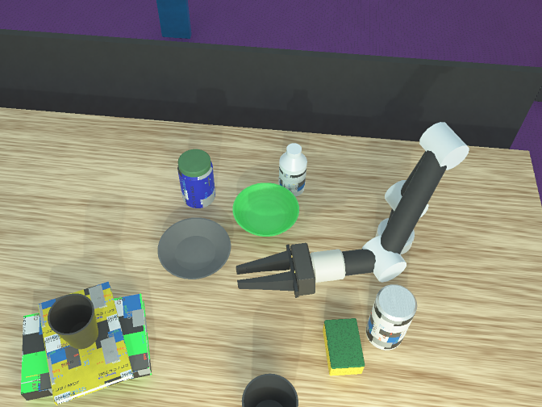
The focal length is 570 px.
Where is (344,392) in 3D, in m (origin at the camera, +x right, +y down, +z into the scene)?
(0.123, 0.316, 0.958)

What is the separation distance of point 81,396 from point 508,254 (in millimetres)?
826

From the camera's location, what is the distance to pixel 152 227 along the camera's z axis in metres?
1.154

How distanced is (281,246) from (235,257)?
0.312 feet

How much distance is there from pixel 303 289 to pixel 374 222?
0.956 ft

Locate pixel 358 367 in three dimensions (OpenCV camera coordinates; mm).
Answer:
(145, 270, 950)

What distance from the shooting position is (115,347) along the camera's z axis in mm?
950

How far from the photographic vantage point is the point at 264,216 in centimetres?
117.0

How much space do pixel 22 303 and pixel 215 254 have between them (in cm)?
36.7

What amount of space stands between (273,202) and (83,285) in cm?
40.9

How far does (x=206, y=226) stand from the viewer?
3.738 ft

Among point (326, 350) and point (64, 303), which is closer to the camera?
point (64, 303)

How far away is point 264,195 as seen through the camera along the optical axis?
3.918ft

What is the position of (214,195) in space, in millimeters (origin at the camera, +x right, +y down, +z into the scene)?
(-118, -16, 1184)

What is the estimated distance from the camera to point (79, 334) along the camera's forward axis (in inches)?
35.05

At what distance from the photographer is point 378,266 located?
37.51 inches

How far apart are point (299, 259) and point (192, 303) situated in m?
0.233

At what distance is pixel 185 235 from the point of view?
1.136m

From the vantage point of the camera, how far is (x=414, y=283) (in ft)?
3.567
